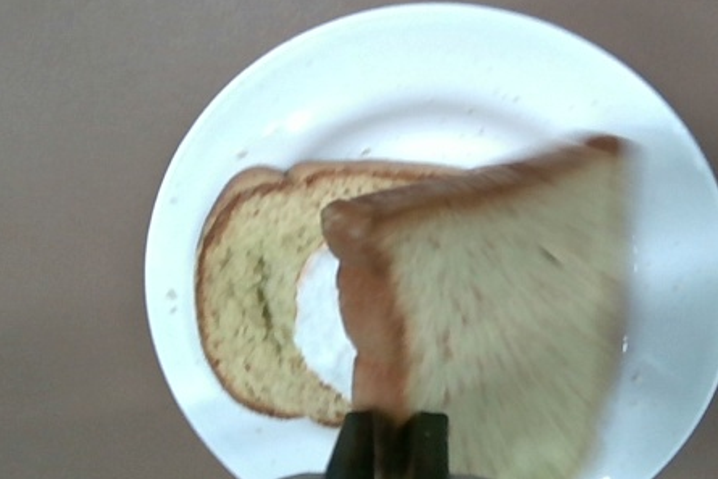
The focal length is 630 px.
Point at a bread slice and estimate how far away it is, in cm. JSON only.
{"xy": [262, 229], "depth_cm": 22.7}
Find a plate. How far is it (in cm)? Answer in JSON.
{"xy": [444, 84], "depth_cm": 22.5}
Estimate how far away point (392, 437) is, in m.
0.144
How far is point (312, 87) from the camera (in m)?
0.223
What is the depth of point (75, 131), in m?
0.259
